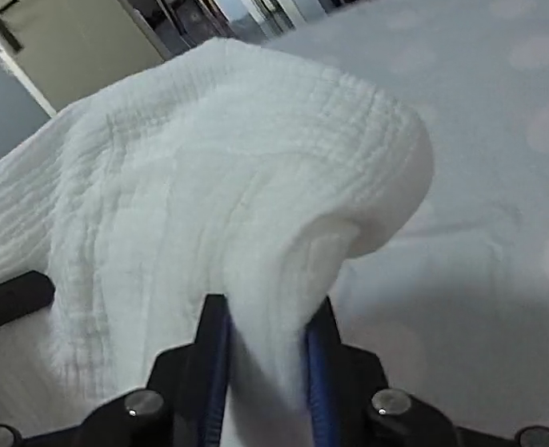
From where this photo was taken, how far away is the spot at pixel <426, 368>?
The camera is 33.3 cm from the spot at pixel <426, 368>.

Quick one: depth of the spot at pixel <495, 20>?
58.6 cm, roughly.

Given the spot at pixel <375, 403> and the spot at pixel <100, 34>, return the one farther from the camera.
The spot at pixel <100, 34> is further.

